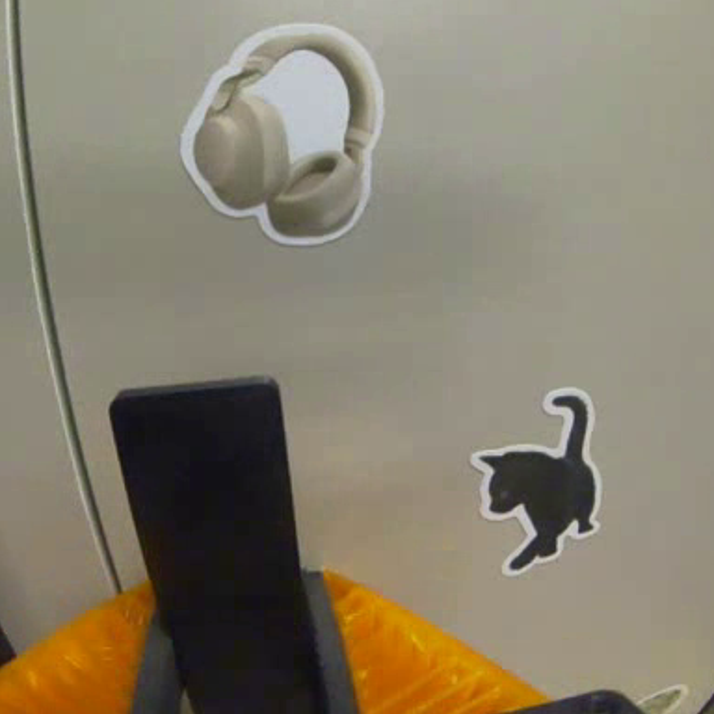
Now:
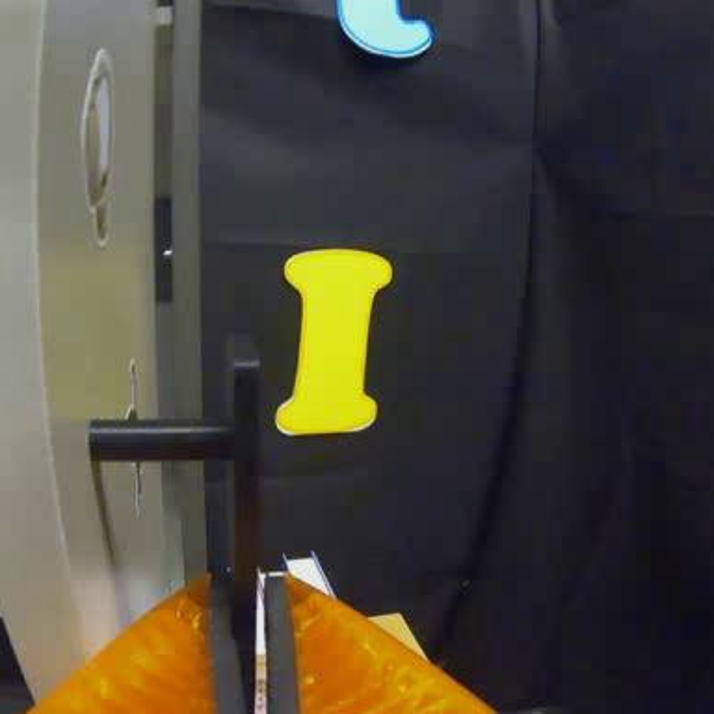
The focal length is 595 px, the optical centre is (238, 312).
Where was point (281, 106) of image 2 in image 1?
hidden
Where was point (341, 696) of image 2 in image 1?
on the gripper
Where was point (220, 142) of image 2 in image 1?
hidden
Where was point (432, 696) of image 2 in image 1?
on the gripper
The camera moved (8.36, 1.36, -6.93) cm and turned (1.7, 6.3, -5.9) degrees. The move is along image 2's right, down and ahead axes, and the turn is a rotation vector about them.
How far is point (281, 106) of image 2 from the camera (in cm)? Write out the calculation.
Same point in image 1: hidden, so can't triangulate
Depth ~ 79.5 cm
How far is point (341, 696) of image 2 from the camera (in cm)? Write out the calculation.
Same point in image 1: it moves with the camera, so can't triangulate
Depth ~ 8.0 cm
